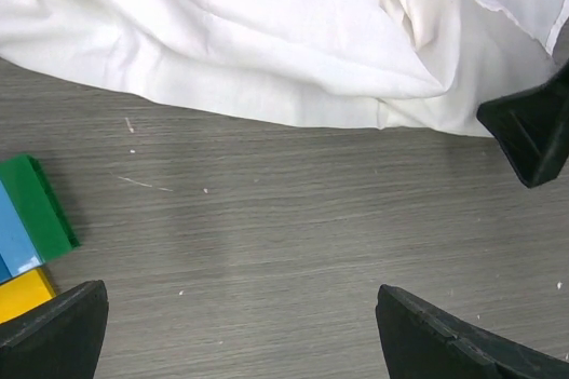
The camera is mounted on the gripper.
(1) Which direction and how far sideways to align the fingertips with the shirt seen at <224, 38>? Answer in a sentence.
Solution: The side-to-side move that centers the gripper on the shirt seen at <224, 38> is 10 mm to the left.
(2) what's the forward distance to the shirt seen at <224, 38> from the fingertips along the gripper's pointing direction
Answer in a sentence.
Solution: The shirt seen at <224, 38> lies ahead of the gripper tips, along the gripper axis, by 181 mm.
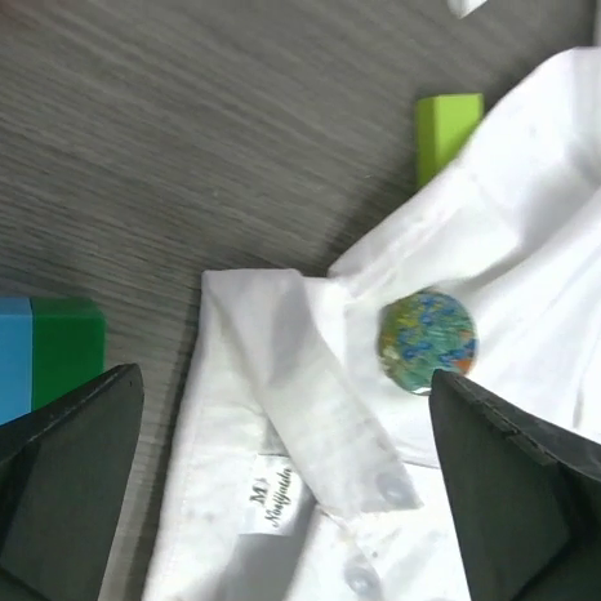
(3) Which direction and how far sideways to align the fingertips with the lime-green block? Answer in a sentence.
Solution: The side-to-side move that centers the gripper on the lime-green block is 66 mm to the right.
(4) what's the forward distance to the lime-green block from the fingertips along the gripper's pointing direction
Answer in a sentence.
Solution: The lime-green block lies ahead of the gripper tips, along the gripper axis, by 119 mm.
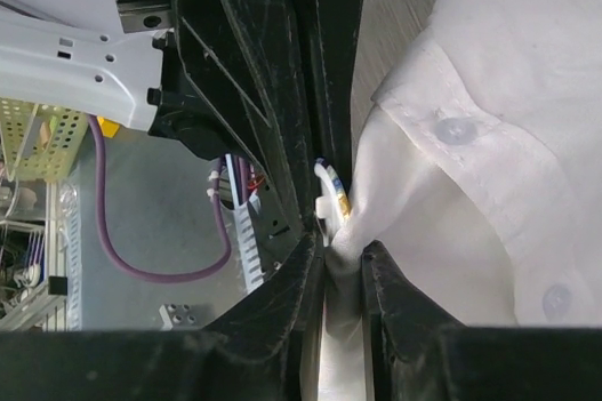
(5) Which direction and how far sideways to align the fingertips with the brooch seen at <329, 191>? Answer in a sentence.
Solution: The side-to-side move that centers the gripper on the brooch seen at <329, 191> is 4 mm to the left.
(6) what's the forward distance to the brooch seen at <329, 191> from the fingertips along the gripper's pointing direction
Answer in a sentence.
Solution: The brooch seen at <329, 191> lies ahead of the gripper tips, along the gripper axis, by 8 mm.
